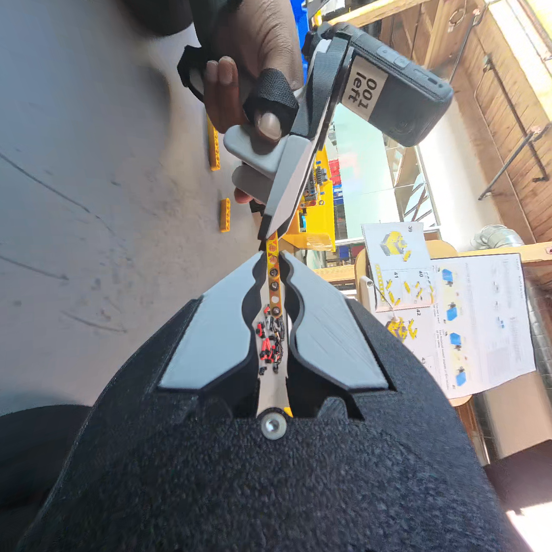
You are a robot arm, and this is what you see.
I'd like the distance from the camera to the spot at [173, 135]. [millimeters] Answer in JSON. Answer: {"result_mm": 193}
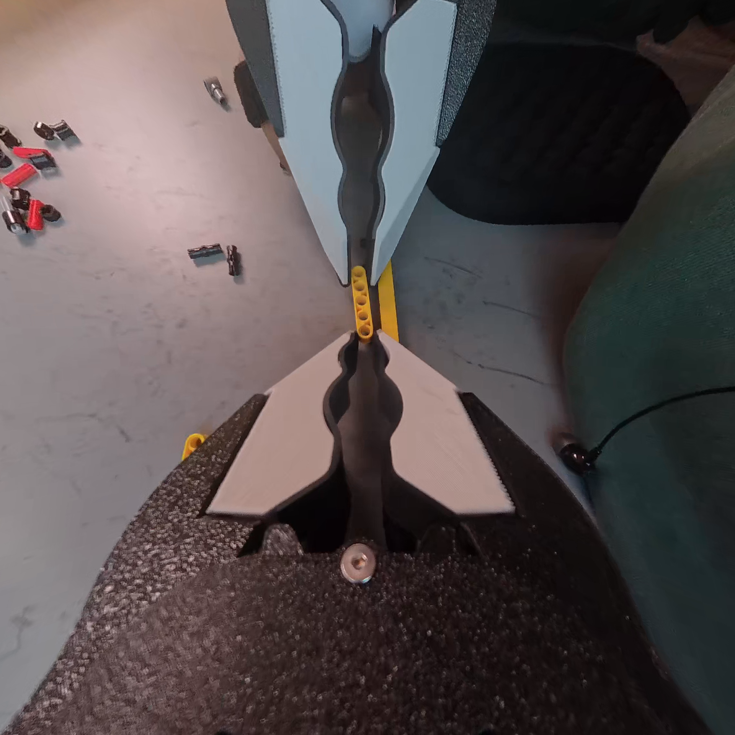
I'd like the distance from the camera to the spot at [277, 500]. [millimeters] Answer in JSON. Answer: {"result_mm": 66}
